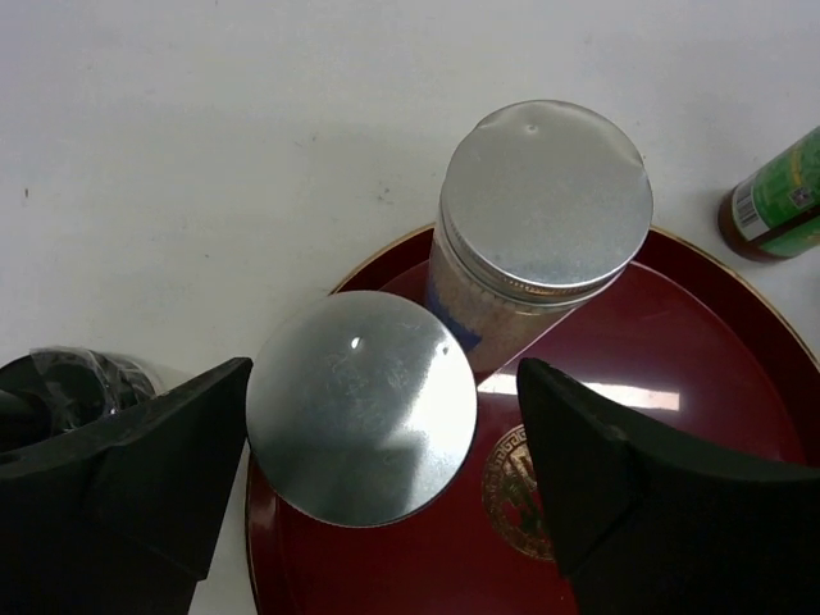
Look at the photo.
### which way to nudge the arm for the red plate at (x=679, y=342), left or right
right

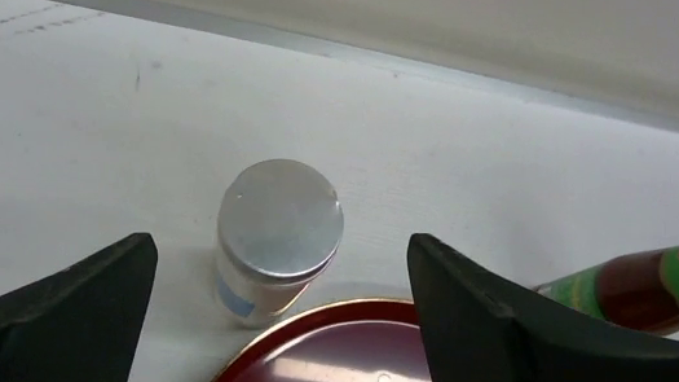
### which way to nudge the arm for the sauce bottle at (x=662, y=292), left or right
right

